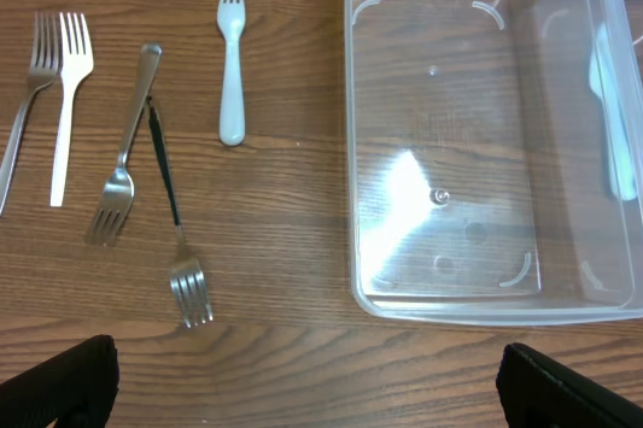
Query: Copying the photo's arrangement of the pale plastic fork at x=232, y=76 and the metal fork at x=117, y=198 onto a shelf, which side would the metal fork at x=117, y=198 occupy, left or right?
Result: left
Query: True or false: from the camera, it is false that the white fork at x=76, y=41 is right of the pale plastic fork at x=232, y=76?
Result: true
